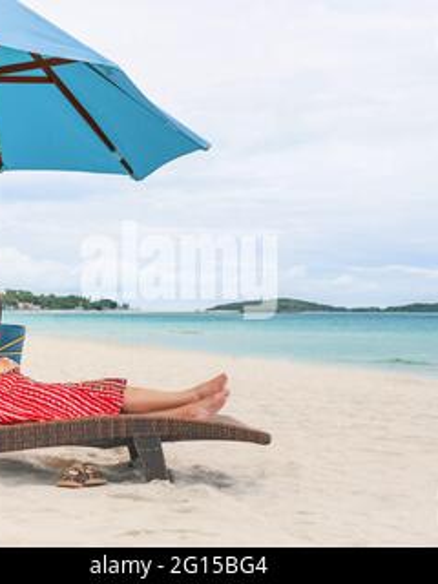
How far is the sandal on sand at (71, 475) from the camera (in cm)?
378.1
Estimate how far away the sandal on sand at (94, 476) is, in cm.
382.6
